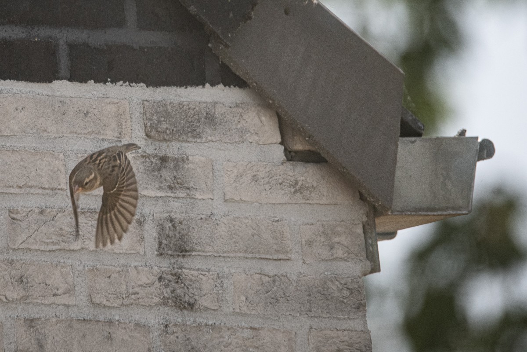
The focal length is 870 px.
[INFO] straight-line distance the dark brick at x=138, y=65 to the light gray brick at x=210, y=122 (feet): 0.5
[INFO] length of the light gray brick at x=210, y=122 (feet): 0.7
